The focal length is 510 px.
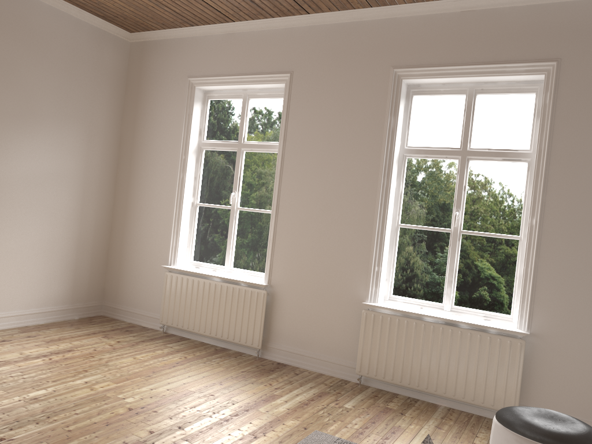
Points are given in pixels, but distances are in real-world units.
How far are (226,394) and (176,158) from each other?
102 inches

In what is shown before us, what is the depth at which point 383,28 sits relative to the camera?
4262mm

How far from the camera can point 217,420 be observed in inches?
125

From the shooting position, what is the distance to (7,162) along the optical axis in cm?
457

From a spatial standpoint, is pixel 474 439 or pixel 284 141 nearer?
pixel 474 439

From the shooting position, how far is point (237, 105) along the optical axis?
5184 mm

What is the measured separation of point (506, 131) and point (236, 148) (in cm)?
251

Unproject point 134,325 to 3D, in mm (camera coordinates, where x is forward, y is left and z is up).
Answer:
(5328, 1673, -1078)

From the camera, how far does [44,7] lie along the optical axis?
4.74 metres

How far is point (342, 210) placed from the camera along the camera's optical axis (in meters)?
4.36

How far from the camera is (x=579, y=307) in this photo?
3504 millimetres

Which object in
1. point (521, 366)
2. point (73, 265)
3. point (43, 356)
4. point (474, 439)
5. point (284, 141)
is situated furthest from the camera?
point (73, 265)

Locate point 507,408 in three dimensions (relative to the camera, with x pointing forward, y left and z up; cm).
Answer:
(268, -111, -98)

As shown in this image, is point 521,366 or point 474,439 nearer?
point 474,439

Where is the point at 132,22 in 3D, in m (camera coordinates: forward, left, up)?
(5.22, 1.66, 2.03)

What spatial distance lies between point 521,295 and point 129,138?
4.19 m

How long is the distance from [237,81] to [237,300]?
6.88ft

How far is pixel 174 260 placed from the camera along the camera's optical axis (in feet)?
17.2

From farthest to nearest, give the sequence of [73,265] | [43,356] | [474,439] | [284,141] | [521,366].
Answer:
1. [73,265]
2. [284,141]
3. [43,356]
4. [521,366]
5. [474,439]

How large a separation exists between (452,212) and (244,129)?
2.20 m

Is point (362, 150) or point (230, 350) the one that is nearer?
point (362, 150)

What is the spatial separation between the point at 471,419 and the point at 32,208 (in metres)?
4.20

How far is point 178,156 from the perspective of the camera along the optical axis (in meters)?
5.24
